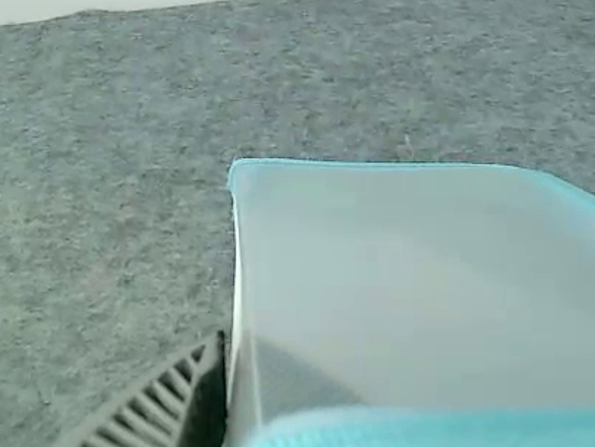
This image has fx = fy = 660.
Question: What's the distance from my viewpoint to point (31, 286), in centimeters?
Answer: 26.4 cm or so.

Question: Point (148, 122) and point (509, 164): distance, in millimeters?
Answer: I'd say 179 mm.

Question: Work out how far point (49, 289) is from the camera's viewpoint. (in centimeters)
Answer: Somewhere near 26.2 cm.

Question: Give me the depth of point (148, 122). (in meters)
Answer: I'd say 0.341 m.

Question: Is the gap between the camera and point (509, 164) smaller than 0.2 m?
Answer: no

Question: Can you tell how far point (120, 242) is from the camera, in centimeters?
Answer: Its depth is about 27.9 cm.

